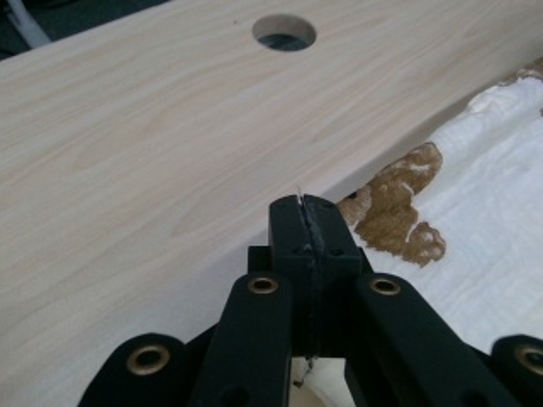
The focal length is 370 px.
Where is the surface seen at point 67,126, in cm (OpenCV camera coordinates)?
(-12.3, -4.7, 22.0)

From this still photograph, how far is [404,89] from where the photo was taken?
259 millimetres

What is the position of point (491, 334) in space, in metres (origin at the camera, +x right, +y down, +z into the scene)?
(0.102, 0.061, 0.171)

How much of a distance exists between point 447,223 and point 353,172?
2.29 inches

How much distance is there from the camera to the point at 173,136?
8.71 inches

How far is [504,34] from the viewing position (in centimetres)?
30.4

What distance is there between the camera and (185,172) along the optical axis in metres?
0.208

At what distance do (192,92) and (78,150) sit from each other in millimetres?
79

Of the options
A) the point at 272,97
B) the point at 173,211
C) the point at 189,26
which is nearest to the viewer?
the point at 173,211

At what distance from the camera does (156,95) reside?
238 millimetres

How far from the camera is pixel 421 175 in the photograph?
185 millimetres

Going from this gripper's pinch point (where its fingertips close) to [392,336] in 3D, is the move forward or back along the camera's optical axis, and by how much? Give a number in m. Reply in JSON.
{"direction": "back", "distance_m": 0.054}

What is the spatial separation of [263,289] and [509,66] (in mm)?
305

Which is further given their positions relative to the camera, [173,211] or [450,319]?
[173,211]

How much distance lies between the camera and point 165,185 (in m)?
0.202

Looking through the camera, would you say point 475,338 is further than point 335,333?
Yes

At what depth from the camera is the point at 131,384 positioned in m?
0.053

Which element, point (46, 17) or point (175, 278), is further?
point (46, 17)

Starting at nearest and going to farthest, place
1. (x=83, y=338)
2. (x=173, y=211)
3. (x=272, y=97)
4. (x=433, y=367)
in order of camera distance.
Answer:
(x=433, y=367)
(x=83, y=338)
(x=173, y=211)
(x=272, y=97)

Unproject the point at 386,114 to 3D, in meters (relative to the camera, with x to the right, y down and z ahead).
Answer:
(0.076, -0.059, 0.244)

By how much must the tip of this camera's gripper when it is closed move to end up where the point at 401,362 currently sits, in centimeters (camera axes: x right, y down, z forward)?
(1.1, 1.6, -5.8)

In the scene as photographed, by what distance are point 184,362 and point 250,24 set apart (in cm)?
28.2

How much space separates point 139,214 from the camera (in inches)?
7.54

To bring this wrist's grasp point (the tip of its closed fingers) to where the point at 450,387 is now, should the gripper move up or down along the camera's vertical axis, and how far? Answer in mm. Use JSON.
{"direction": "down", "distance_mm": 18}

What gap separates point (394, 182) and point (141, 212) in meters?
0.130

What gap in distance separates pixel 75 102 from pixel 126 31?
79 millimetres

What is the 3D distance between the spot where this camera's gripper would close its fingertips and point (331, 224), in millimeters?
22
